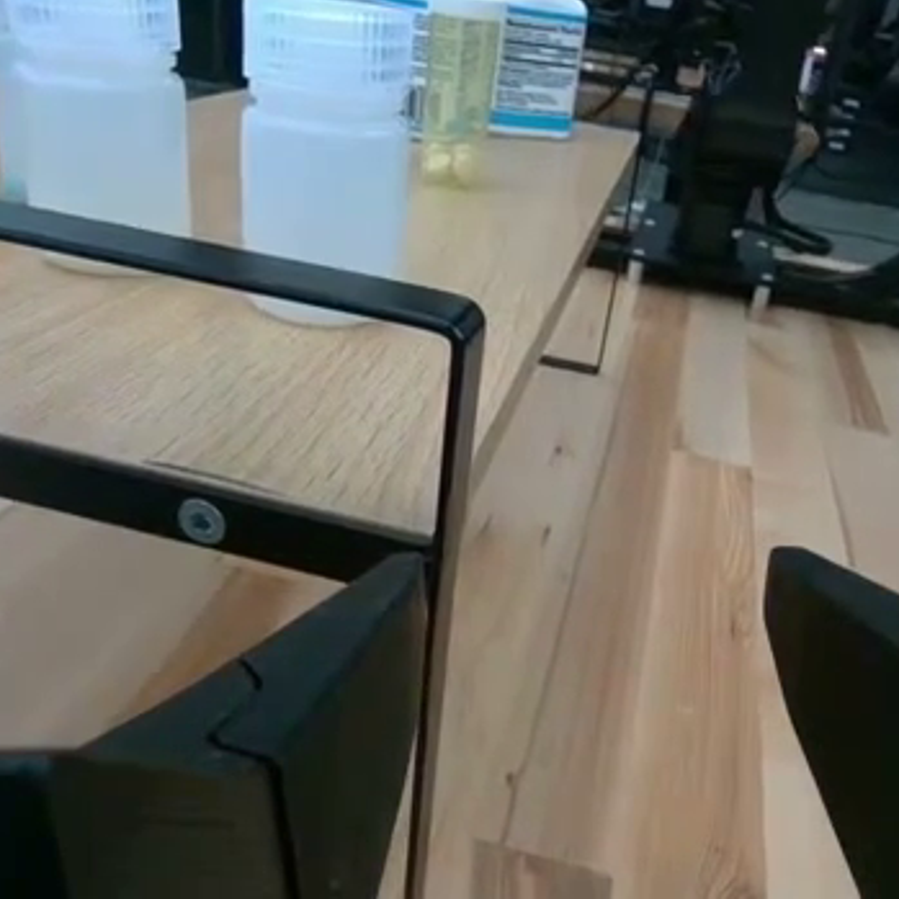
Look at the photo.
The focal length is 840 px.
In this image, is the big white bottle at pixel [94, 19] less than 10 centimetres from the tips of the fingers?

no

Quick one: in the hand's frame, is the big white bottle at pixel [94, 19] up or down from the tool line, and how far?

up by 7.8 centimetres

